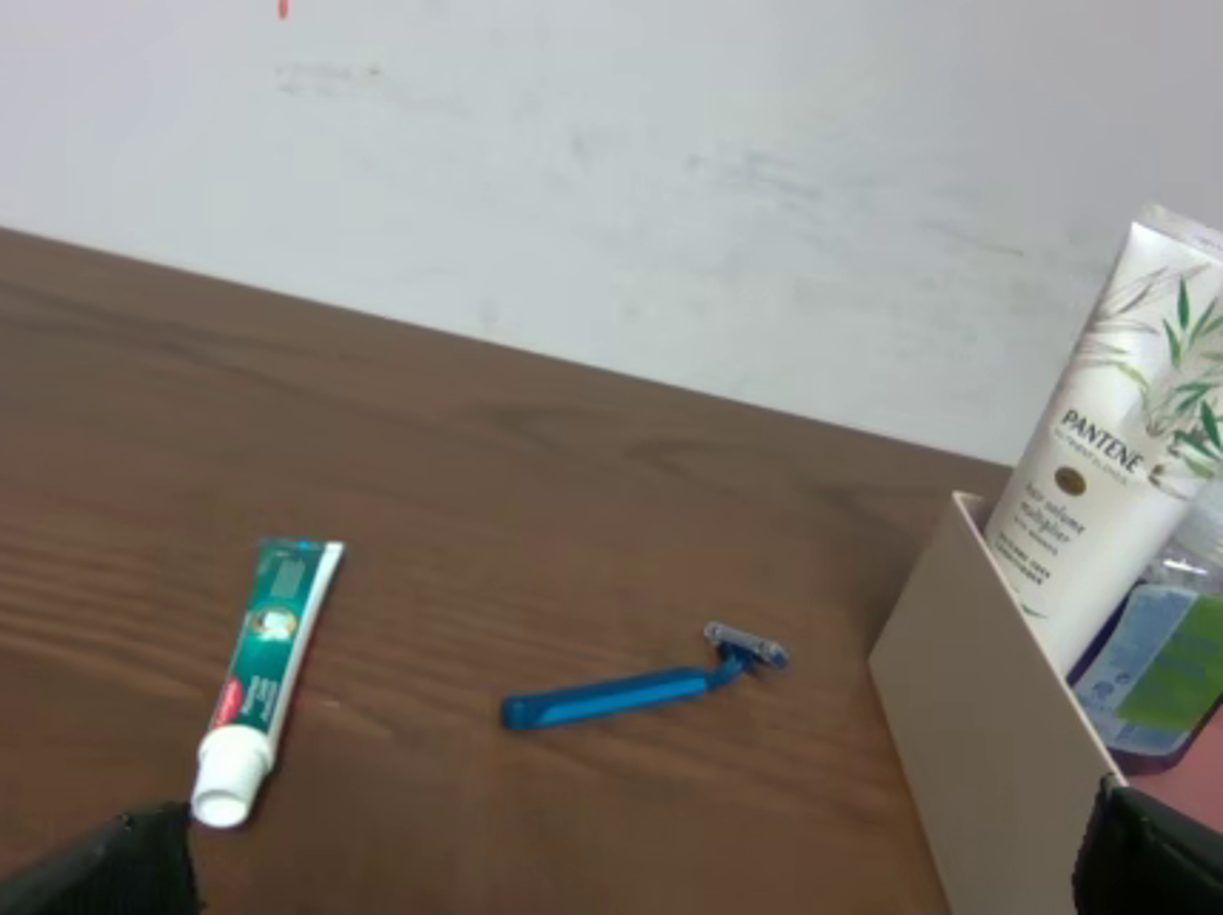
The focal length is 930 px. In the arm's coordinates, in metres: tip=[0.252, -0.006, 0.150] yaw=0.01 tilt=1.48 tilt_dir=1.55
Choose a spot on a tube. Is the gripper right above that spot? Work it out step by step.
Tube: at (1213, 323)
Spot straight below the gripper: below the picture
Offset right in the picture ≈ 0.177 m
Offset up in the picture ≈ 0.203 m
Picture right, in the arm's axes = (cos(yaw), sin(yaw)) = (cos(0.01), sin(0.01)) = (1.000, 0.010)
Picture up, in the arm's axes = (-sin(yaw), cos(yaw)) = (-0.010, 1.000)
Move = offset right × picture right + offset up × picture up = 0.177 × (1.000, 0.010) + 0.203 × (-0.010, 1.000) = (0.175, 0.205) m
Goal = tip + move = (0.252, -0.006) + (0.175, 0.205) = (0.427, 0.199) m
Distance to move = √(0.175² + 0.205²) = 0.270 m
Lined up (within 0.02 m)? 0.270 ≥ 0.02, so no
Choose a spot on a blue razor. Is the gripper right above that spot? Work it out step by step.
Blue razor: at (560, 708)
Spot straight below the gripper: below the picture
Offset right in the picture ≈ 0.021 m
Offset up in the picture ≈ 0.184 m
Picture right, in the arm's axes = (cos(yaw), sin(yaw)) = (cos(0.01), sin(0.01)) = (1.000, 0.010)
Picture up, in the arm's axes = (-sin(yaw), cos(yaw)) = (-0.010, 1.000)
Move = offset right × picture right + offset up × picture up = 0.021 × (1.000, 0.010) + 0.184 × (-0.010, 1.000) = (0.019, 0.184) m
Goal = tip + move = (0.252, -0.006) + (0.019, 0.184) = (0.271, 0.178) m
Distance to move = √(0.019² + 0.184²) = 0.185 m
Lined up (within 0.02 m)? 0.185 ≥ 0.02, so no
